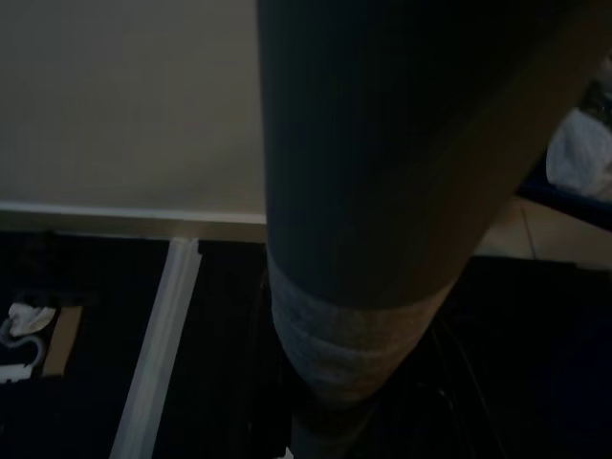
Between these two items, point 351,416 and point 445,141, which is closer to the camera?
point 445,141

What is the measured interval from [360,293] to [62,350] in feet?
2.752

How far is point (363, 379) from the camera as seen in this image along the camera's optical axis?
0.065 meters

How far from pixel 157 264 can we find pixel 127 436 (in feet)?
1.053

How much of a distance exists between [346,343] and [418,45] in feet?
0.140

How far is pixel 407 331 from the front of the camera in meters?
0.062

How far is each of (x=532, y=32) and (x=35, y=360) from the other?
34.99 inches

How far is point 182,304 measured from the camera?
77.5 cm

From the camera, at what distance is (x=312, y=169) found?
4.6cm

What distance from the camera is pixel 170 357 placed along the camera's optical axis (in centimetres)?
72.4

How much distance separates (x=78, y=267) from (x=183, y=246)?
8.56 inches

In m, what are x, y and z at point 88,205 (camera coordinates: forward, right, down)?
(0.774, -0.437, -0.051)

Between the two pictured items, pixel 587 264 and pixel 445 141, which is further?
pixel 587 264

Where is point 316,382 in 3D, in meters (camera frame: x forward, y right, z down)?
(0.066, 0.001, 0.026)

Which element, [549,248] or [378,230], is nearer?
[378,230]

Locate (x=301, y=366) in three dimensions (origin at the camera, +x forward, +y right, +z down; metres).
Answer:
(0.065, -0.001, 0.023)

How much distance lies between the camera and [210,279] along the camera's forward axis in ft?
2.624

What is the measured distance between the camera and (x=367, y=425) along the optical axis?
0.248ft

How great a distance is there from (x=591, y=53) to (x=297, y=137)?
0.097 feet

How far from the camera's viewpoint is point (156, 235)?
2.729 ft

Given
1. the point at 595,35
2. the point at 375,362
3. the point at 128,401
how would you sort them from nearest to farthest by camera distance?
1. the point at 595,35
2. the point at 375,362
3. the point at 128,401

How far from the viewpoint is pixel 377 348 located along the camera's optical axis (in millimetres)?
61

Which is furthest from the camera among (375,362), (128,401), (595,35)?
(128,401)
